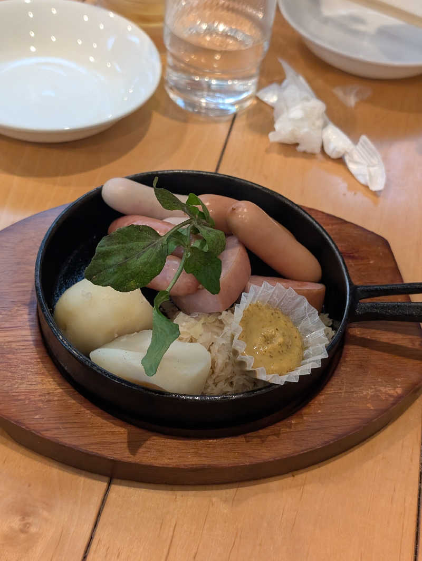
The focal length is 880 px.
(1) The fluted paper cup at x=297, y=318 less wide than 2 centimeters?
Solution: no
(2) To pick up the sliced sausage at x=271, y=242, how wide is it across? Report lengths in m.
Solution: About 0.020 meters, judging by the image.
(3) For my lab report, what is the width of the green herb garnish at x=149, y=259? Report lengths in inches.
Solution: roughly 2.2 inches
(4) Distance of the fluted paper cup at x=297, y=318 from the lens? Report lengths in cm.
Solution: Estimated at 45.9 centimeters.
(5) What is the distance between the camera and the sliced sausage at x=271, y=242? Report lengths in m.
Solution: Roughly 0.467 meters.
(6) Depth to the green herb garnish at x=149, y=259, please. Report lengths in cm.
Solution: About 40.3 centimeters from the camera.
